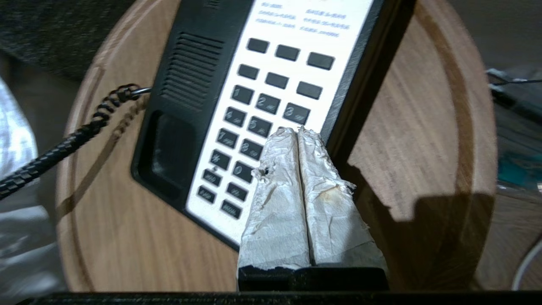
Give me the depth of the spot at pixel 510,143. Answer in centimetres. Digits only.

50.9

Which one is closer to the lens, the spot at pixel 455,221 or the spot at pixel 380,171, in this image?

spot at pixel 455,221

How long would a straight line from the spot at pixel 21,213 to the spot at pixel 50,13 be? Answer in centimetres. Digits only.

32.6

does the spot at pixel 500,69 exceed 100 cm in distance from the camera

No

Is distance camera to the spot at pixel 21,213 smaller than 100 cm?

Yes

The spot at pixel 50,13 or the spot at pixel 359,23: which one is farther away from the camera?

spot at pixel 50,13

